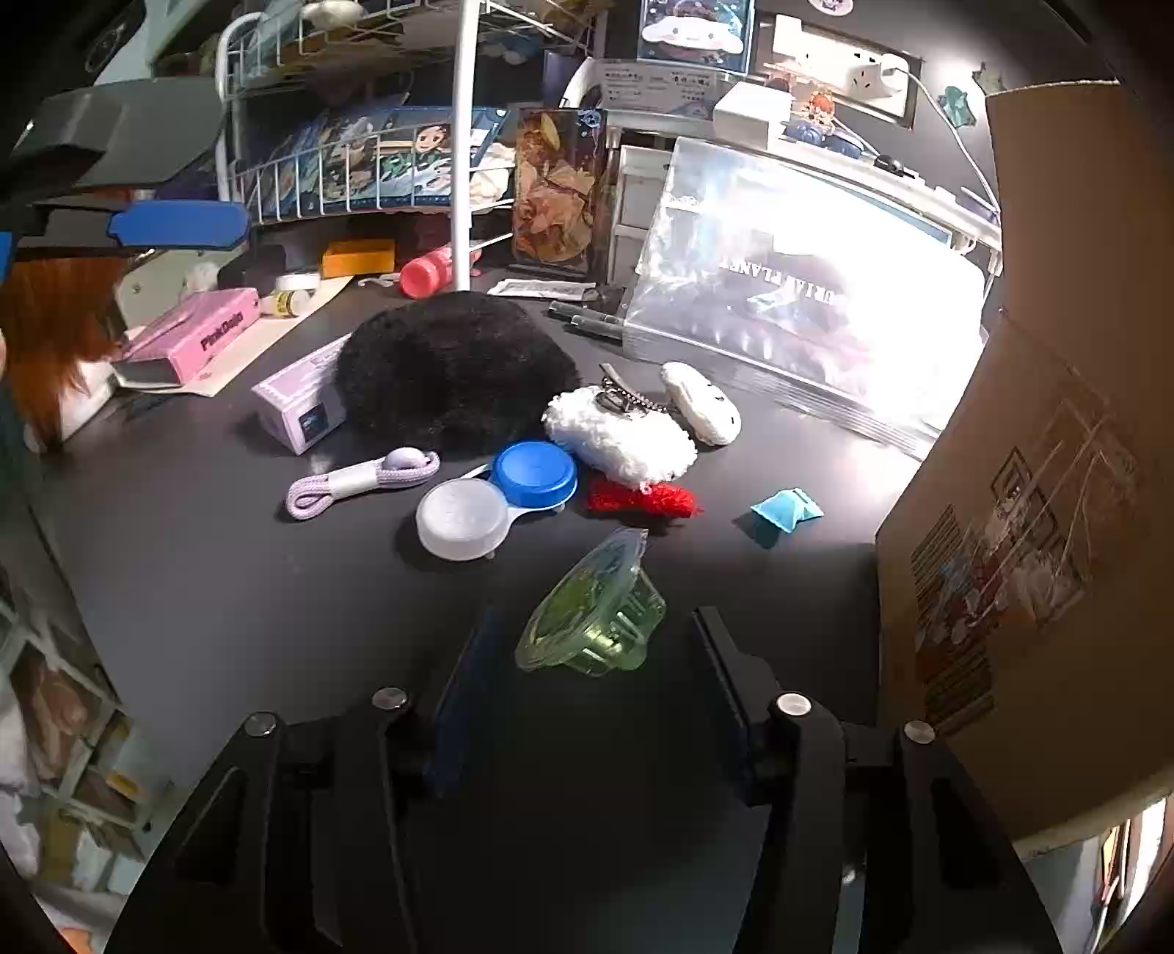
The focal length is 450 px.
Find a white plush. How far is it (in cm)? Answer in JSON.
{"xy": [637, 448], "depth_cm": 15.9}
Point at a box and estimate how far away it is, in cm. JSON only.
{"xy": [299, 409], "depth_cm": 16.5}
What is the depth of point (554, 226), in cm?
33.6
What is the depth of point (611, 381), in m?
0.180
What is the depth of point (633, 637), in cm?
11.2
